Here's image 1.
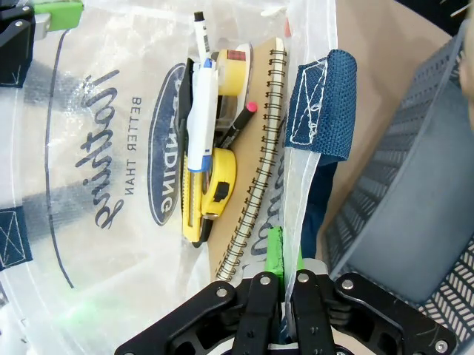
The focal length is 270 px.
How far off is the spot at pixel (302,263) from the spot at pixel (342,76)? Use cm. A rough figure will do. 8 centimeters
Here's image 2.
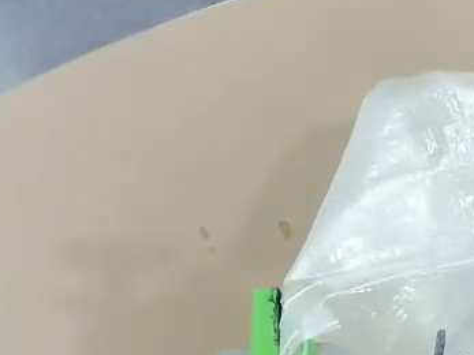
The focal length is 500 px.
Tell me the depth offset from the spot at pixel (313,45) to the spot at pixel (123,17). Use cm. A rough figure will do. 99 centimeters
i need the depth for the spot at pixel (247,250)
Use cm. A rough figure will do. 36 centimeters
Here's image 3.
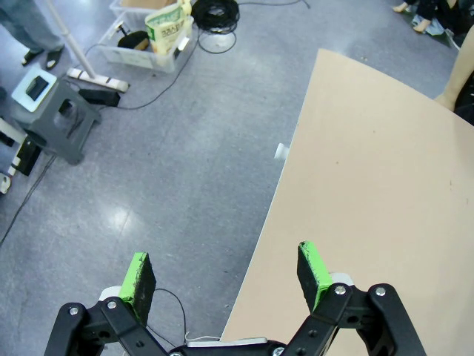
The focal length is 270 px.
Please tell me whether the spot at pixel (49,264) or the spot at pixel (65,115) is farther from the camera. the spot at pixel (65,115)
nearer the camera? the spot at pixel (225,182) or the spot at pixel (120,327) the spot at pixel (120,327)
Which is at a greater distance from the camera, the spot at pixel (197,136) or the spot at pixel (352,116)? the spot at pixel (197,136)
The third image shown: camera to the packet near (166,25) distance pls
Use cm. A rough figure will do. 124 centimeters
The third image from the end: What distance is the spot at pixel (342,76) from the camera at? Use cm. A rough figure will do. 10 centimeters
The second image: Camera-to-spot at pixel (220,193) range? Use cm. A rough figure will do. 37 centimeters
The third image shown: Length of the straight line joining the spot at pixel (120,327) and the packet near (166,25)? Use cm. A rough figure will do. 150 centimeters
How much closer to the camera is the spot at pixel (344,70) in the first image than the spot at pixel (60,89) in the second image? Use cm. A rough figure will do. 29 centimeters
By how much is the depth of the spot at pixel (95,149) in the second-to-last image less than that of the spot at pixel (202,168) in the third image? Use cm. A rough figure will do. 97 centimeters
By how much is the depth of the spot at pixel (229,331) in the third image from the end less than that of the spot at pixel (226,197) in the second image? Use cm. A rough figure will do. 27 centimeters
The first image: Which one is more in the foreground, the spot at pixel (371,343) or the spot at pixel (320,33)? the spot at pixel (371,343)
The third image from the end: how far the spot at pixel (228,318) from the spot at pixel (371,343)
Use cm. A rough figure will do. 6 centimeters
